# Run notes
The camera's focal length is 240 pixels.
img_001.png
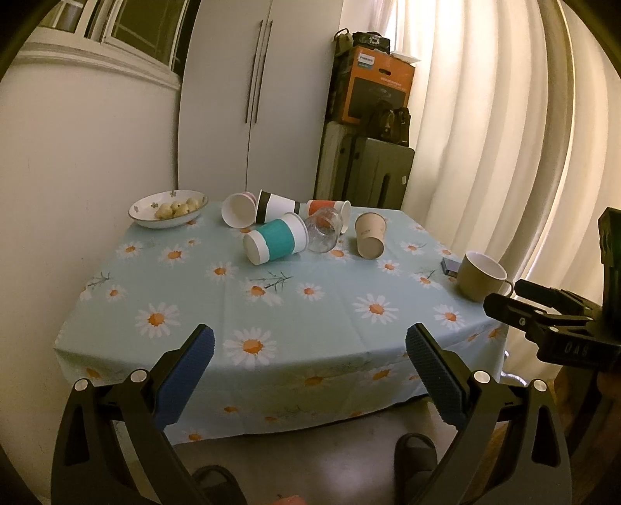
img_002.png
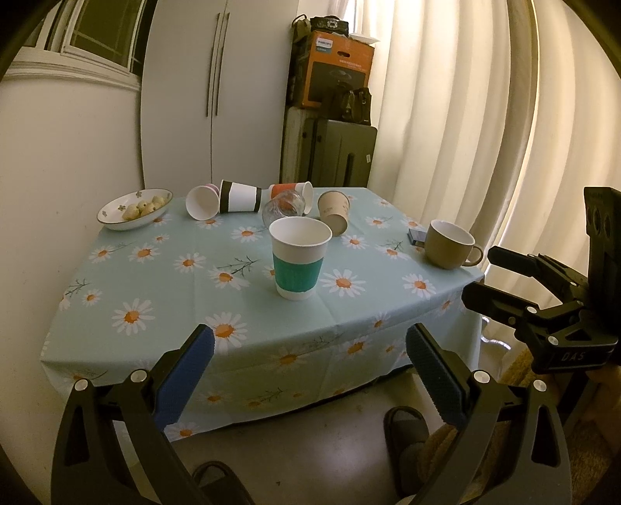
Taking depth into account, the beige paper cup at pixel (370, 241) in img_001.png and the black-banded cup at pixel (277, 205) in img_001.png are 0.210 m apart.
